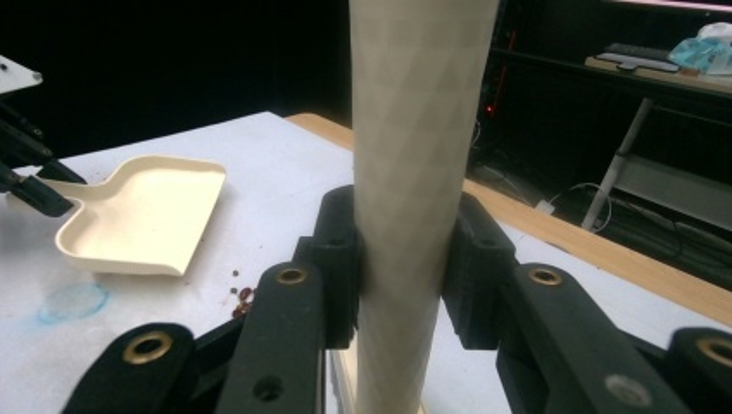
The camera is separated from the pale shaft near <418, 173> by 2.8 inches.
In this photo, of point <466, 209> and point <54, 59>, the one closer to the camera is point <466, 209>.
The depth of point <482, 238> is 3.0 inches.
Measured point to point, the pale shaft near <418, 173> and point <482, 238> are 0.8 inches apart.
By my estimate, point <501, 171> is 79.9 inches from the camera.
The estimated depth of point <565, 112> from the camera is 64.0 inches.
In the real scene, point <565, 112> and point <466, 209> are separated by 70.9 inches, point to point.
Between point <648, 156> and point <268, 254>, the object deeper in the scene is point <648, 156>.
